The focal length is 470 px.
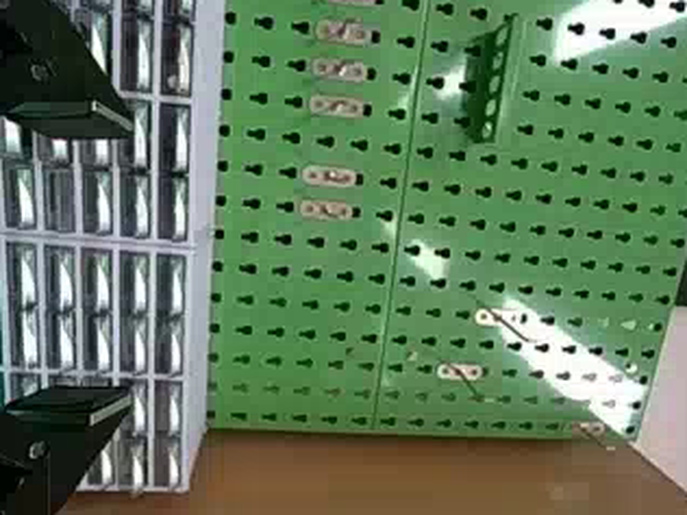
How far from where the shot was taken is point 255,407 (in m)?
0.848

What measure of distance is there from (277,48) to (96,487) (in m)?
0.694

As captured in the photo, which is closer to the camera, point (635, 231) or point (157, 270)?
point (157, 270)

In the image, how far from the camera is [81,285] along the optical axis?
1.897ft

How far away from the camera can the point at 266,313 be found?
81.1 cm

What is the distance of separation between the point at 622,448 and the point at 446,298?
0.511m

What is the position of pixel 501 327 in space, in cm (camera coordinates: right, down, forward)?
(29.0, 12.8, 86.4)

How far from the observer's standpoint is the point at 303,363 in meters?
0.851

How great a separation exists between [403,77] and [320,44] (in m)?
0.145

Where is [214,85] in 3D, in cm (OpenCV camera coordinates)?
(-18.5, -24.6, 67.1)

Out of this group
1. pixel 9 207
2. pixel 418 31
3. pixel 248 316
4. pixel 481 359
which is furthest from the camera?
pixel 481 359

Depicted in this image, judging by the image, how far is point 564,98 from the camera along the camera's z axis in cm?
79.1

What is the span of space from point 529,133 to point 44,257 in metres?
0.744

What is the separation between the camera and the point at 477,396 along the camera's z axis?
88.9cm

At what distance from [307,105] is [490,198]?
343 millimetres

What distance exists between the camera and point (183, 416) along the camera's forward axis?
0.643m

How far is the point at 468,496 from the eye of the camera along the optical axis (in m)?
0.758

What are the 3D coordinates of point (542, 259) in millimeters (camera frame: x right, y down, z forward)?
(356, 4, 841)

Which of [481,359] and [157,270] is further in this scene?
[481,359]

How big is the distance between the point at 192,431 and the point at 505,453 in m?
0.582

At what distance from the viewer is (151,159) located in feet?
1.869

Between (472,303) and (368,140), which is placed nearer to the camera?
(368,140)

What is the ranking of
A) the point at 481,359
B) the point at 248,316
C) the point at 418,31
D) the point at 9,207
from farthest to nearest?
the point at 481,359, the point at 248,316, the point at 418,31, the point at 9,207
